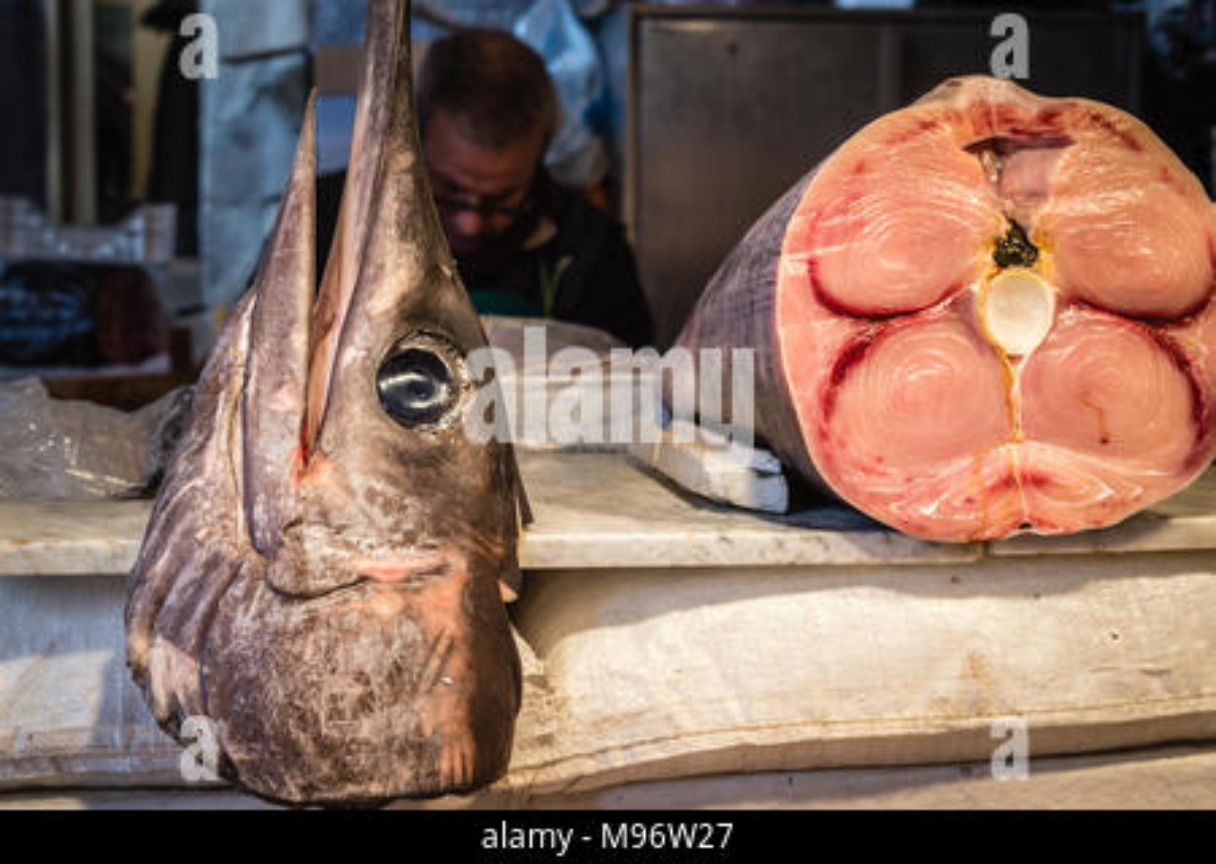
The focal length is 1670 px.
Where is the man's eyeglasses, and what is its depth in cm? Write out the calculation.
Position in the image: (479, 201)
Opposite edges: (436, 195), (530, 206)
Size in pixels = sqrt((530 - 436)^2 + (206 - 195)^2) = 95 px
Physical size: about 11.8 cm
Distance from the camera = focal length * physical size / size in pixels = 1670 * 11.8 / 95 = 207.4 cm
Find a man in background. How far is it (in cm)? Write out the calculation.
Position in the image: (514, 193)
Opposite edges: (431, 47), (628, 344)
Size in pixels = sqrt((628 - 431)^2 + (344 - 47)^2) = 356 px
Physical size: about 45.1 cm
Distance from the camera = focal length * physical size / size in pixels = 1670 * 45.1 / 356 = 211.6 cm
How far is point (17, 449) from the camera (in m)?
1.462
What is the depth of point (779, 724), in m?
1.312
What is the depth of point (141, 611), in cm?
121.3
